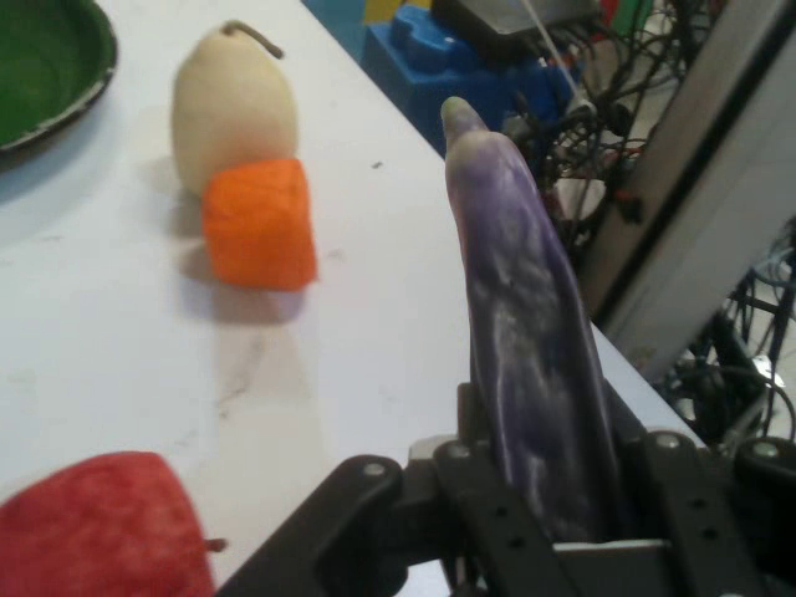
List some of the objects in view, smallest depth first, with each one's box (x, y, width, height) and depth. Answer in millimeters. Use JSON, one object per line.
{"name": "red toy fruit", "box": [0, 453, 214, 144], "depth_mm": 224}
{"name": "orange cube", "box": [204, 158, 113, 133], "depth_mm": 343}
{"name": "yellow pear", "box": [172, 21, 125, 176], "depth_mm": 363}
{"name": "green bowl", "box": [0, 0, 117, 162], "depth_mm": 455}
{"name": "blue plastic block", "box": [362, 5, 209, 150], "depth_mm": 1048}

